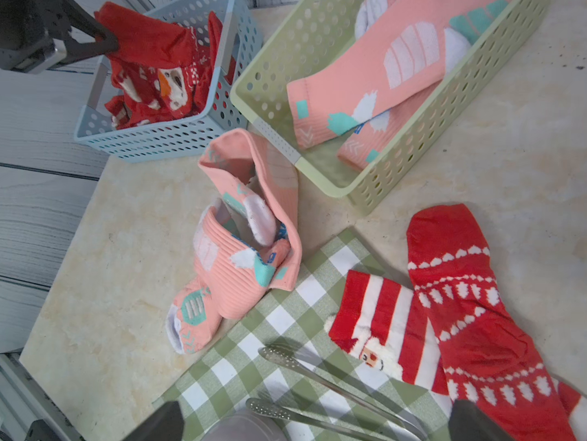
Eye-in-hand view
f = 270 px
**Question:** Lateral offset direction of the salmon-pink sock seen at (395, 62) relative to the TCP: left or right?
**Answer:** Right.

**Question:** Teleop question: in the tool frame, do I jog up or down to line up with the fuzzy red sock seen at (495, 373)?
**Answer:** Down.

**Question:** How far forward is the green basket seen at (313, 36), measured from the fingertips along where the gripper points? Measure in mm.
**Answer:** About 349 mm.

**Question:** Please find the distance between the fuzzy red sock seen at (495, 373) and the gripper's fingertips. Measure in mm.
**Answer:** About 188 mm.

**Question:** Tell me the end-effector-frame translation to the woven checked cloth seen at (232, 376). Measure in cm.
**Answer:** 10.3 cm to the left, 17.9 cm down, 16.4 cm forward.

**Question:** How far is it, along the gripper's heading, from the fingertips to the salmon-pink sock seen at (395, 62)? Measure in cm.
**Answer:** About 27.5 cm.

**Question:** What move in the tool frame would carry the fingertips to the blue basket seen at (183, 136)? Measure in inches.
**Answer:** 7.7 in to the left, 1.9 in up, 13.9 in forward.

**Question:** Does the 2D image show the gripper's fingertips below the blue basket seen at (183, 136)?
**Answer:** Yes.

